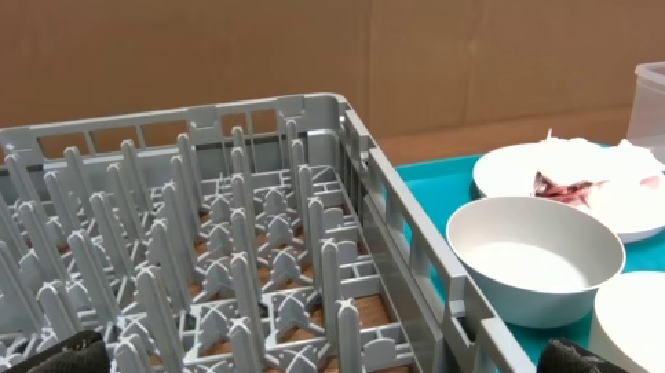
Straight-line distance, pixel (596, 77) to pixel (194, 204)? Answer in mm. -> 601
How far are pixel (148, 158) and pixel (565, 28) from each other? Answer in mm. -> 567
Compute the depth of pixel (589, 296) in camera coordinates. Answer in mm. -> 283
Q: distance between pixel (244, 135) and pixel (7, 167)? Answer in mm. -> 243
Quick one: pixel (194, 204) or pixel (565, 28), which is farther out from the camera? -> pixel (565, 28)
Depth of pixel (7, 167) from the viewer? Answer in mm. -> 450
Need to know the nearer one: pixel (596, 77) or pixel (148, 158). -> pixel (148, 158)
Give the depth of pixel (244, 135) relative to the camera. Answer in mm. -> 495
